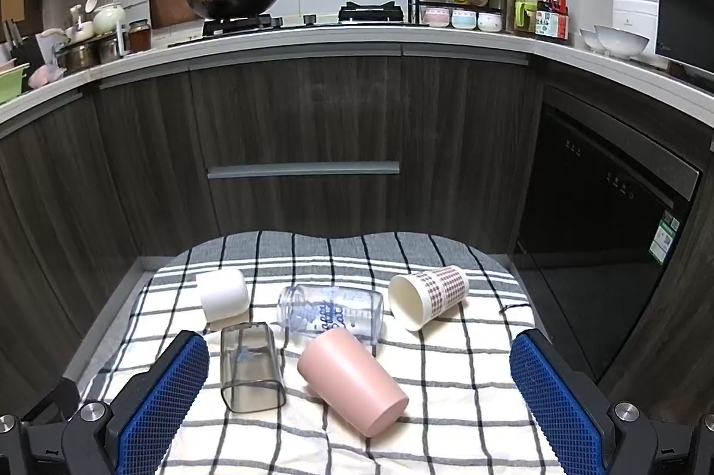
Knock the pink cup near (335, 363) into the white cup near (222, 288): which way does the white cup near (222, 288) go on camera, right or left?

left

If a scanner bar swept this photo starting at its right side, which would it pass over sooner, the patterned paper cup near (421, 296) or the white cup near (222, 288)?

the patterned paper cup

